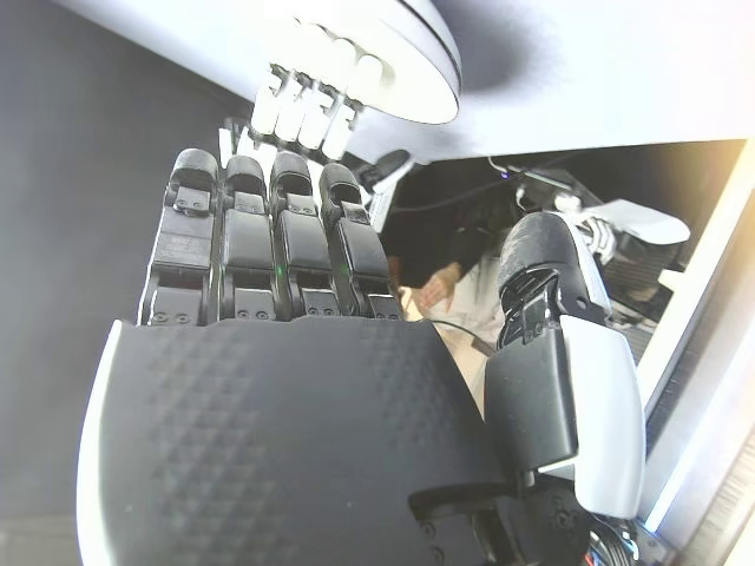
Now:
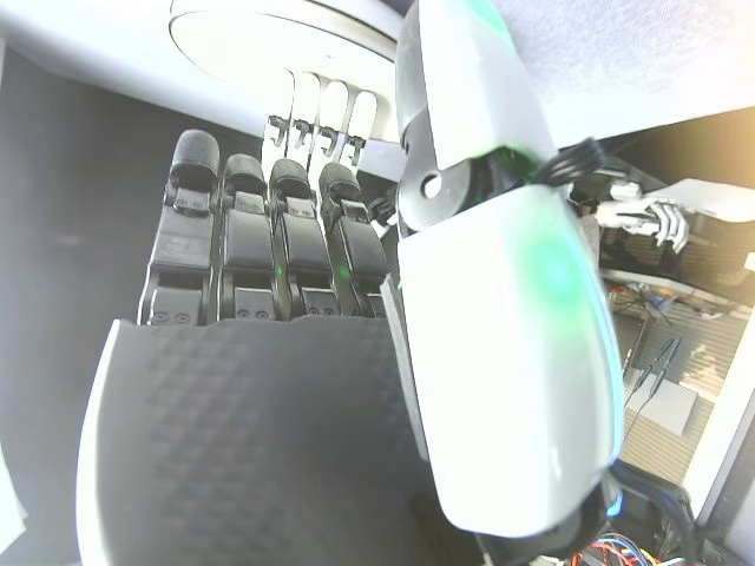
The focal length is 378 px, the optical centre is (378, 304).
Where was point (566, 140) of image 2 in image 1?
[541, 145]
